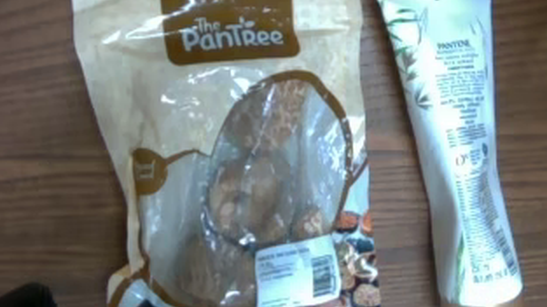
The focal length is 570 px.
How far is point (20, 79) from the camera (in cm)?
30.4
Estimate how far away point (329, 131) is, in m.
0.322
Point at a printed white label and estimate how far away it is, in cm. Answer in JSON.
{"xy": [297, 266], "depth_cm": 31.5}
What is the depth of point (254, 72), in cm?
30.0
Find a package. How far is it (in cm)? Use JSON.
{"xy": [219, 34], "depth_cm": 29.6}
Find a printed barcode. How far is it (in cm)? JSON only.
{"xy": [324, 288], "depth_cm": 32.1}
